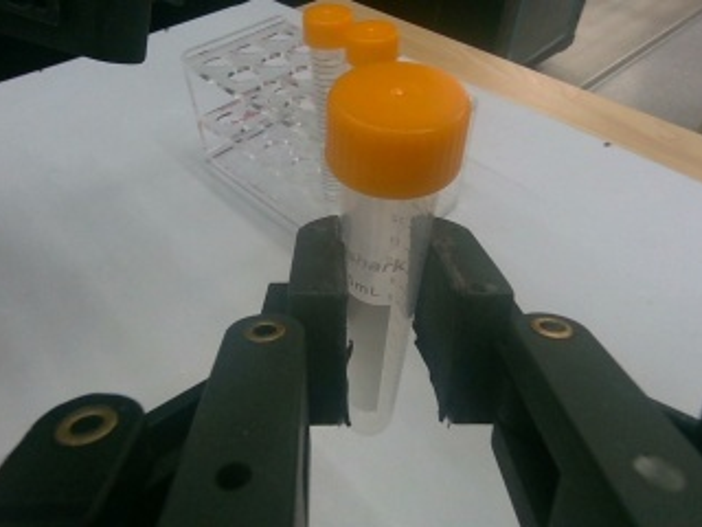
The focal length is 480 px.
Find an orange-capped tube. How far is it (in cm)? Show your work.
Pixel: (371, 38)
Opposite edges: (345, 46), (397, 37)
Apparent size = √((397 - 345)² + (46 - 37)²) = 53 px
True size ≈ 2.0 cm
Distance from the camera = focal length · true size / apparent size = 480 · 2.0 / 53 = 18.1 cm
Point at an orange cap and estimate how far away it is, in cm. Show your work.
Pixel: (400, 106)
Opposite edges: (328, 121), (465, 139)
Apparent size = √((465 - 328)² + (139 - 121)²) = 138 px
True size ≈ 1.7 cm
Distance from the camera = focal length · true size / apparent size = 480 · 1.7 / 138 = 5.9 cm
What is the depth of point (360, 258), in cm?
7.7
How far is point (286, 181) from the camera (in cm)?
27.6
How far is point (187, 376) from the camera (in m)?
0.218
